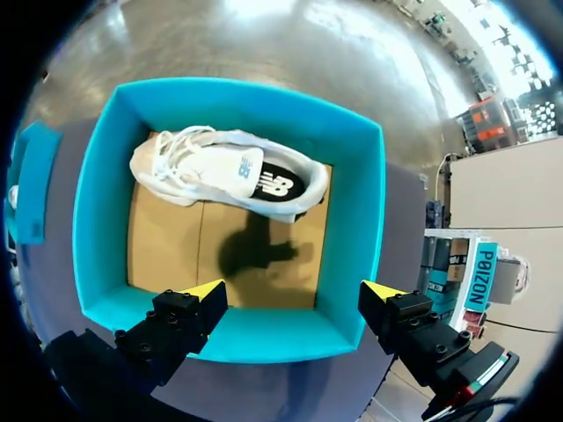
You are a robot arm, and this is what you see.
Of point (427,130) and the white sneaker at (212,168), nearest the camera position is the white sneaker at (212,168).
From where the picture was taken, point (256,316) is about 25.7 centimetres away.
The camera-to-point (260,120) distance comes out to 22.4 centimetres.
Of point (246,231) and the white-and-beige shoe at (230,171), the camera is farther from point (246,231).
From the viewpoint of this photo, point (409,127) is 155.8 centimetres away.
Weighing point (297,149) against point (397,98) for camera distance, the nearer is point (297,149).
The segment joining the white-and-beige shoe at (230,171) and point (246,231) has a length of 11.6 centimetres.
